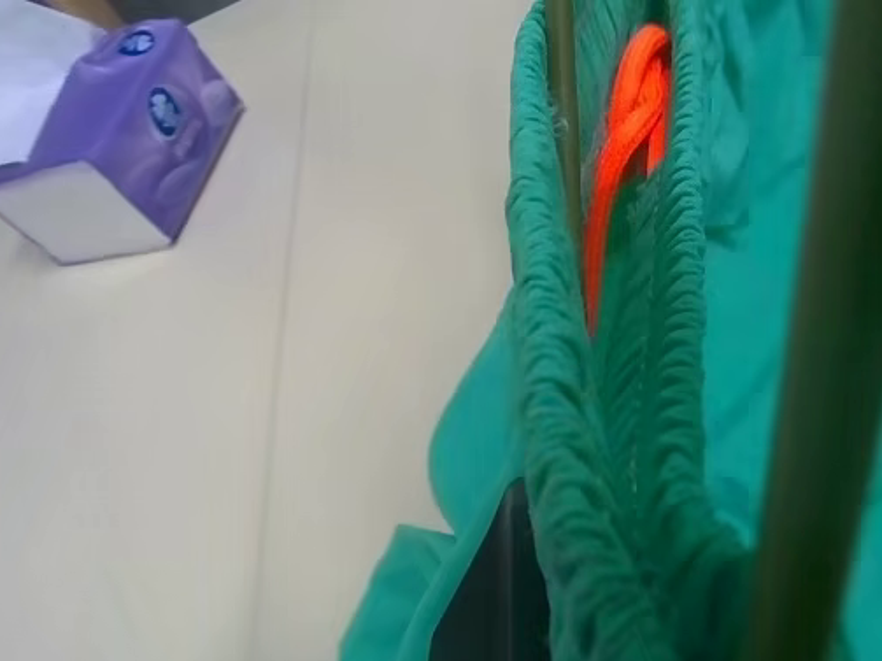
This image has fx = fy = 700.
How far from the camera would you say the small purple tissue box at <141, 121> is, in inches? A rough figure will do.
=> Around 14 inches.
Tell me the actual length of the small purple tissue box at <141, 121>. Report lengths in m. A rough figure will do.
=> Around 0.15 meters.
